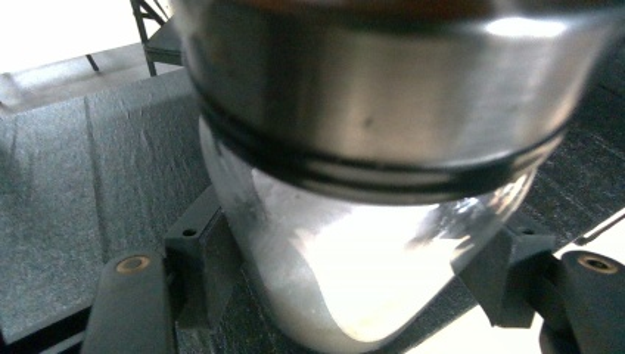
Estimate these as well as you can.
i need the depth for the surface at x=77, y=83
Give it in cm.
Approx. 168.9 cm.
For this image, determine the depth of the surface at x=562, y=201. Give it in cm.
Approx. 13.6 cm.
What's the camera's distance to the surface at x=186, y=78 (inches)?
Approx. 7.4 in.
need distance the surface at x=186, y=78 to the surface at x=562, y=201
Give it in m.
Approx. 0.201 m.
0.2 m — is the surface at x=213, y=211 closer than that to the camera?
Yes.
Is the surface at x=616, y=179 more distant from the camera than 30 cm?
No.
